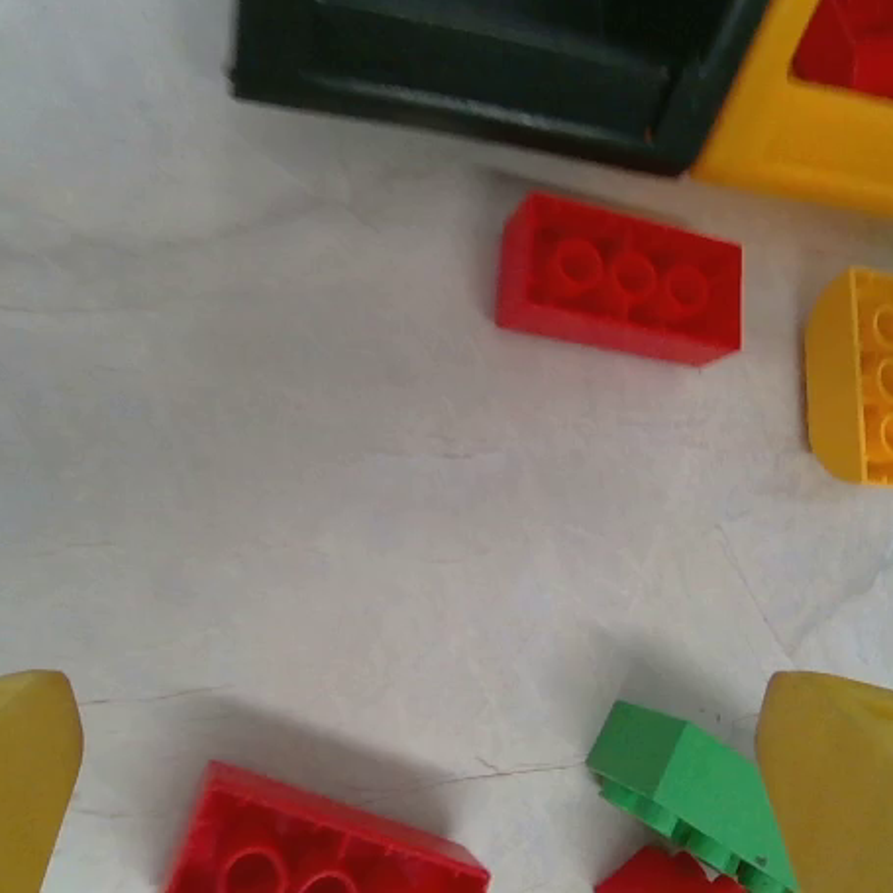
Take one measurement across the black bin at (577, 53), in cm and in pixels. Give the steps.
Real size ~ 12.1 cm
Edge pixels: (234, 62), (740, 62)
Size in pixels = 740 - 234 = 506 px
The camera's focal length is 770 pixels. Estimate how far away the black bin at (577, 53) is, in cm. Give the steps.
Depth = focal length * real size / size in pixels = 770 * 12.1 / 506 = 18.4 cm
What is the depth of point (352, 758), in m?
0.182
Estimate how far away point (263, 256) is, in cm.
19.9
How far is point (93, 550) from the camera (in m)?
0.175
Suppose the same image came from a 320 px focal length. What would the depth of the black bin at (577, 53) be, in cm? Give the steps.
Depth = focal length * real size / size in pixels = 320 * 12.1 / 506 = 7.7 cm
